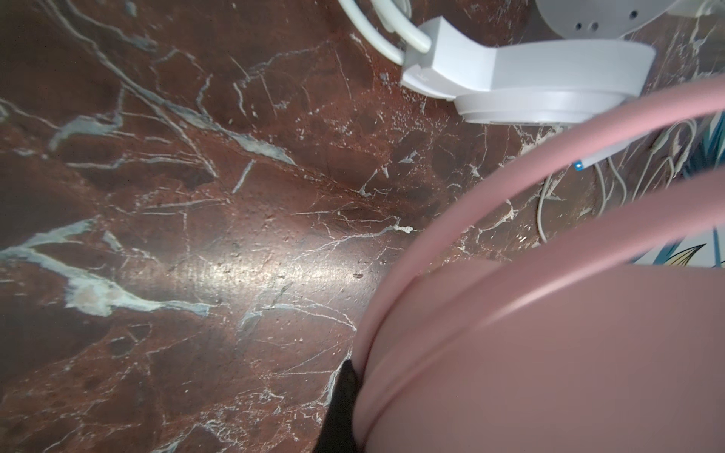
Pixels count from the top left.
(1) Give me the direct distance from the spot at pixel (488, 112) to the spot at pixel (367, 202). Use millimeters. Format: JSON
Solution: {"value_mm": 94}
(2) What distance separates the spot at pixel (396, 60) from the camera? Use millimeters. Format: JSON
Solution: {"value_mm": 141}
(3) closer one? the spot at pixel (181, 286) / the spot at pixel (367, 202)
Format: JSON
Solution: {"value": "spot at pixel (181, 286)"}
